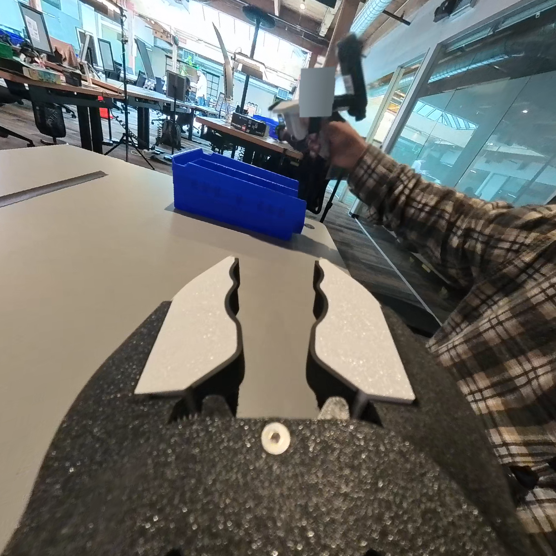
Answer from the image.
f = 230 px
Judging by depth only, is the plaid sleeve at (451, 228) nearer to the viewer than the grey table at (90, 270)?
No.
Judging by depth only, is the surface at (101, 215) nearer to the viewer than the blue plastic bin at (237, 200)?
Yes.
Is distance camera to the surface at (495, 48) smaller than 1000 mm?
No.
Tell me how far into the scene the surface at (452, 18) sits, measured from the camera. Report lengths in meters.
2.875 m.
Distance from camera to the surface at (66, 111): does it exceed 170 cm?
Yes.
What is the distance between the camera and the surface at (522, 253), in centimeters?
32.2 cm.
